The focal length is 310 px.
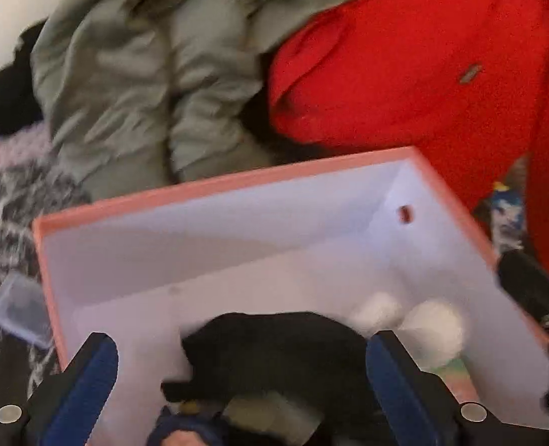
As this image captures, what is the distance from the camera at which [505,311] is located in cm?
23.1

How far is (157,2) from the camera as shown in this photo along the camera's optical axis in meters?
0.290

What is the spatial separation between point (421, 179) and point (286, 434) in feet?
0.877

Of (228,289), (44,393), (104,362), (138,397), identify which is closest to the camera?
(44,393)

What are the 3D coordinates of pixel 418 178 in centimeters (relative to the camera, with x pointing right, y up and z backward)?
(15.1, 4.7, -31.7)

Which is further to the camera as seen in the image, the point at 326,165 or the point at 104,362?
the point at 326,165

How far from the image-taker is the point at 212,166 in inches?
15.16

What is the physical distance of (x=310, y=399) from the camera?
0.716 feet

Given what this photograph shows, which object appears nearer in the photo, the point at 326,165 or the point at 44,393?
the point at 44,393

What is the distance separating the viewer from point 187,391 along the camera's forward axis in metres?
0.229

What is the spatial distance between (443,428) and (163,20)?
1.362 feet

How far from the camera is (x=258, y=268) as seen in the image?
358 millimetres

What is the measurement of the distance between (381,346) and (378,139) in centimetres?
33.6

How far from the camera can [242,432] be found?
20.4 centimetres

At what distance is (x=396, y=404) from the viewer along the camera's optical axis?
0.287 feet

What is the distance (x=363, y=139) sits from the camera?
396mm

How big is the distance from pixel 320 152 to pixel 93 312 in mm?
330

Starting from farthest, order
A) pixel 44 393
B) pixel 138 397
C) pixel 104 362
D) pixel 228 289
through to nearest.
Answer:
1. pixel 228 289
2. pixel 138 397
3. pixel 104 362
4. pixel 44 393

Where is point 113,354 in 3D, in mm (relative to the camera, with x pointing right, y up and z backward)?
(-60, -50, -106)

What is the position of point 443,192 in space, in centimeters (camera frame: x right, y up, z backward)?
(17.1, 3.2, -29.8)

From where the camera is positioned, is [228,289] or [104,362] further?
[228,289]

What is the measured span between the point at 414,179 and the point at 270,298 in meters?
0.198

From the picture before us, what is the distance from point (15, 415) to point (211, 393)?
182mm
